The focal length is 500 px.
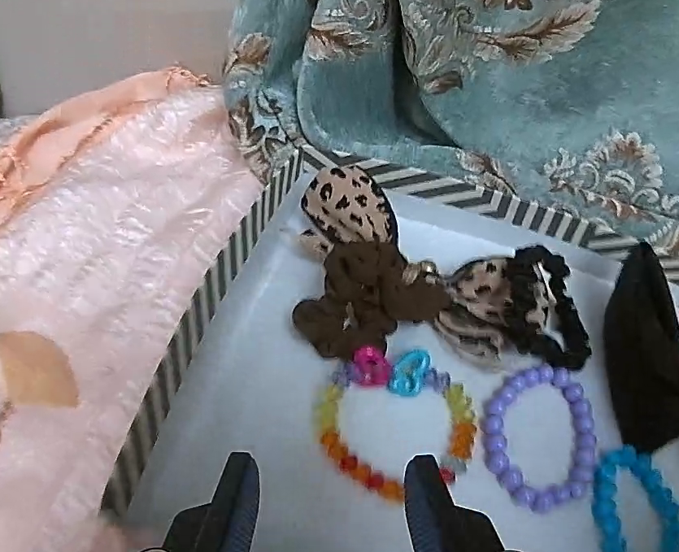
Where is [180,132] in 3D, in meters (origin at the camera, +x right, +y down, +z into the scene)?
(-0.117, -0.110, 0.352)

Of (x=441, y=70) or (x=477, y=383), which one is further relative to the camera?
(x=441, y=70)

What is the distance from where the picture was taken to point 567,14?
0.277 m

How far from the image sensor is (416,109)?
0.349m

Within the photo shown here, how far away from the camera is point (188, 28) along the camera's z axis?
0.413 m

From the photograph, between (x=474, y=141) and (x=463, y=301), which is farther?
(x=474, y=141)

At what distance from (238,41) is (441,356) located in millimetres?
243

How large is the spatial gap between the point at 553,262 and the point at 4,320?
0.989 feet

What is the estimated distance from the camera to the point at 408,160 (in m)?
0.336

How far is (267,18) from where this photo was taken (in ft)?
1.025

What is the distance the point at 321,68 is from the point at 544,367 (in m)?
0.227

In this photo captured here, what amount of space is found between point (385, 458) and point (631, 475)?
4.82 inches

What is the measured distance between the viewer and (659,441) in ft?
0.632

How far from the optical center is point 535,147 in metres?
0.332

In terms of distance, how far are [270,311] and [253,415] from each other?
0.188 feet

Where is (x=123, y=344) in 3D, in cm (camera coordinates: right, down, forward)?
(-11.0, 3.2, 23.7)

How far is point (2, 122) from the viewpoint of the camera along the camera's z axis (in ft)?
1.582

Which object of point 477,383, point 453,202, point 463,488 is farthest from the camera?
point 453,202

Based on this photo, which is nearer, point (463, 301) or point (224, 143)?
point (463, 301)

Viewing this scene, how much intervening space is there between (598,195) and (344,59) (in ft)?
0.631

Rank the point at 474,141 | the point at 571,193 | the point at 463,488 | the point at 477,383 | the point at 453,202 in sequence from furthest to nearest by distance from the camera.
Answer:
the point at 474,141 → the point at 571,193 → the point at 453,202 → the point at 477,383 → the point at 463,488

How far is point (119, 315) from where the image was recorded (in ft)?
0.816

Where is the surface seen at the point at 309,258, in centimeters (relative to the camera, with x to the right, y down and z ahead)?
(-1.6, -1.0, 26.8)
